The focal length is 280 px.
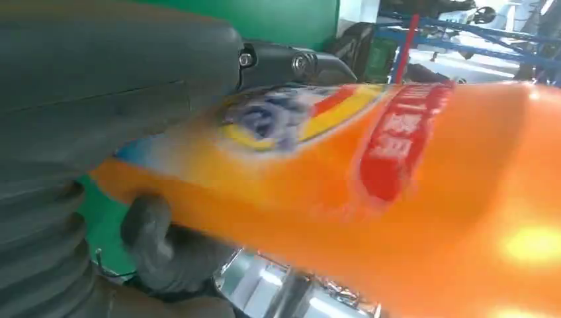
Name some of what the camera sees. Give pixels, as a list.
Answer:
- bottle [397, 199]

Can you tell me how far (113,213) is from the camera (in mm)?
275
